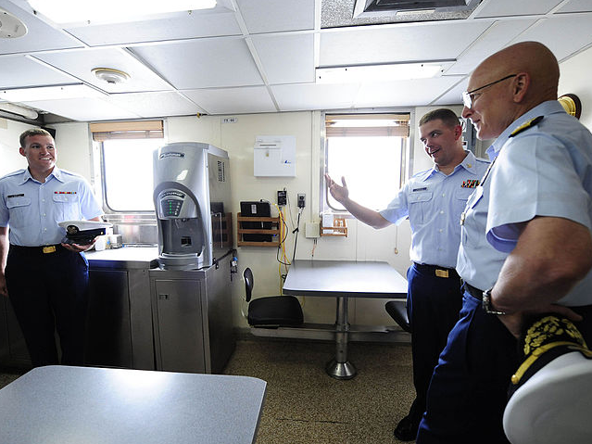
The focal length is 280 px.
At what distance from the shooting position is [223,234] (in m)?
2.66

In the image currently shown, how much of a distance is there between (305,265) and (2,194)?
8.19ft

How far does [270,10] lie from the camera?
51.8 inches

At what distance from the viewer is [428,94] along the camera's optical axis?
250cm

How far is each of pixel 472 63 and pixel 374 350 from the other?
2570mm

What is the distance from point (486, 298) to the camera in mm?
918

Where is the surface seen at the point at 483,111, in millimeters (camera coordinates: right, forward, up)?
(682, 1050, 404)

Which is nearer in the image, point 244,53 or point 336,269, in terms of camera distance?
point 244,53

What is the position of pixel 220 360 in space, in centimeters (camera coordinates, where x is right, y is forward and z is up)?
(-68, 244, -123)

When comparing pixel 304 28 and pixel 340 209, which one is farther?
pixel 340 209

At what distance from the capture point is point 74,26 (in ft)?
4.49

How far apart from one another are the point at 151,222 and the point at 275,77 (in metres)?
2.00

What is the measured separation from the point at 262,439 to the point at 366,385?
966 mm

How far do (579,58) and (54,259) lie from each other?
377 cm

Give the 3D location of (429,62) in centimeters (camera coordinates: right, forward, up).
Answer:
(89, 191, 107)

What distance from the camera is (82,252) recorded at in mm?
2048

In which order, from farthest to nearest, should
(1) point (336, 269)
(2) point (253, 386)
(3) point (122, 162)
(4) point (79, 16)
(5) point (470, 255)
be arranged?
(3) point (122, 162)
(1) point (336, 269)
(4) point (79, 16)
(5) point (470, 255)
(2) point (253, 386)

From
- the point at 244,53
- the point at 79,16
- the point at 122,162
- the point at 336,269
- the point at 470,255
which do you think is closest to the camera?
the point at 470,255

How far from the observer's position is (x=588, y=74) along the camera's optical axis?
181cm

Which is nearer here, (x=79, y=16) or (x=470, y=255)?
(x=470, y=255)

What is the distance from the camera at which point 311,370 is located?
8.25 ft

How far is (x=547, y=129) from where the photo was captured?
87cm

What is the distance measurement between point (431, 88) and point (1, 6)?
2741mm
